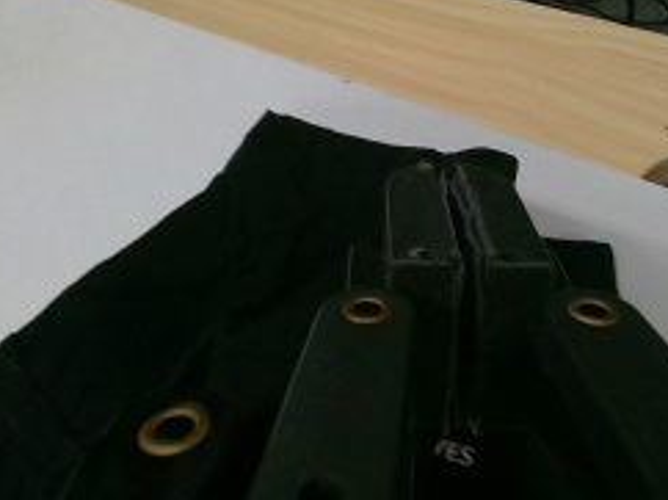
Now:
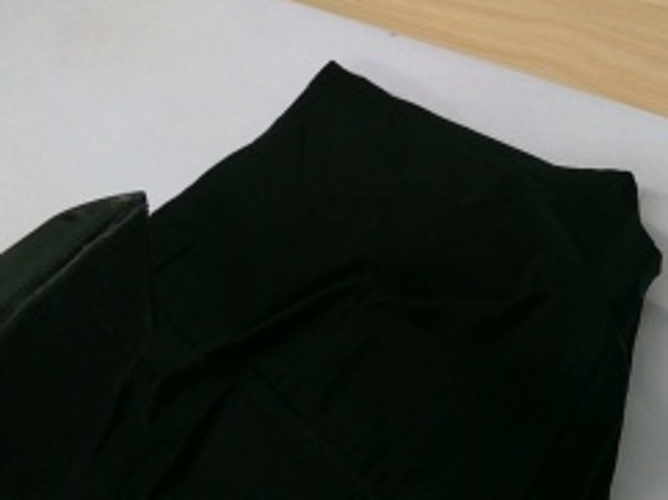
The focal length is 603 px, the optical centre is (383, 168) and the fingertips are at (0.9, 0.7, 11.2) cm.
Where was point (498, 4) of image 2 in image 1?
[454, 45]
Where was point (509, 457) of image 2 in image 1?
out of view
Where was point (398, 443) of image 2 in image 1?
out of view
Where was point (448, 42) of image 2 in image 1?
[403, 85]
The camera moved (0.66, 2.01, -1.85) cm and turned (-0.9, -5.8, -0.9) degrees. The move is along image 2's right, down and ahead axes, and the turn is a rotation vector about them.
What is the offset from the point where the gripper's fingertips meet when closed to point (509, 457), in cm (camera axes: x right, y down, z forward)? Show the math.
In image 1: out of view, so can't triangulate
Depth by eye ≈ 14.5 cm
Right of the camera = (x − centre x) × depth ÷ focal length = (509 − 383) × 14.5 ÷ 603 = 3.0 cm
Down from the camera = (y − centre y) × depth ÷ focal length = (457 − 168) × 14.5 ÷ 603 = 6.9 cm
From the fingertips = (right, down, depth) − fingertips = (3.0, 6.9, 14.5) − (0.9, 0.7, 11.2) = (2.1, 6.2, 3.3) cm
Would the fingertips close on that exact spot? no
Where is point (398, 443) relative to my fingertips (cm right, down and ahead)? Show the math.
In image 1: out of view, so can't triangulate
Depth by eye ≈ 15.3 cm
Right of the camera = (x − centre x) × depth ÷ focal length = (398 − 383) × 15.3 ÷ 603 = 0.4 cm
Down from the camera = (y − centre y) × depth ÷ focal length = (443 − 168) × 15.3 ÷ 603 = 7.0 cm
From the fingertips = (right, down, depth) − fingertips = (0.4, 7.0, 15.3) − (0.9, 0.7, 11.2) = (-0.5, 6.3, 4.1) cm
Would the fingertips close on that exact spot? no
